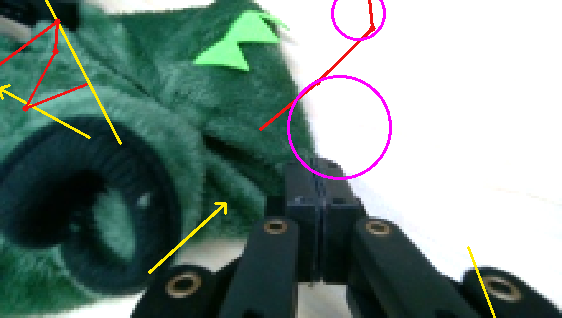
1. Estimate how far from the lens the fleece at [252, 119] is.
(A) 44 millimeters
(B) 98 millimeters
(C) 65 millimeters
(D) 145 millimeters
B
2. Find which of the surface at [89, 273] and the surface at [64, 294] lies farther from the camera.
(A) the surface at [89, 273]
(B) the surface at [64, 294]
B
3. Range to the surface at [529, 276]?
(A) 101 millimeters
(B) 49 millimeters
A
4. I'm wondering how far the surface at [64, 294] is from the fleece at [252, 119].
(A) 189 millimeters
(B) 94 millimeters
B
